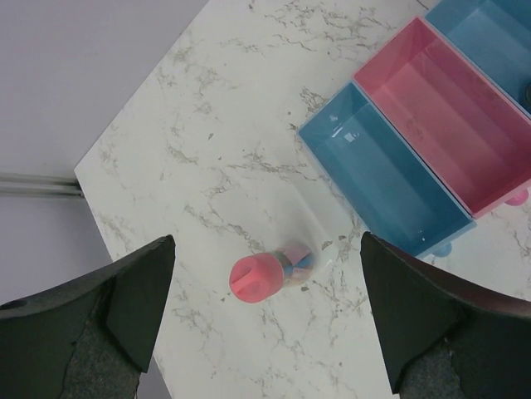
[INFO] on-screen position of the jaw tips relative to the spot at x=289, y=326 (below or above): above
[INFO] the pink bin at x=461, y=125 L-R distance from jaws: right 0.193 m
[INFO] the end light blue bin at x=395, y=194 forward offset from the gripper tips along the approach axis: 0.148 m
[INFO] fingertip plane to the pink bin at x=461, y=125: 0.182 m
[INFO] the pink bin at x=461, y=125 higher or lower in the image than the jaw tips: higher
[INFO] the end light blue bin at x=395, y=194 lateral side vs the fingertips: right
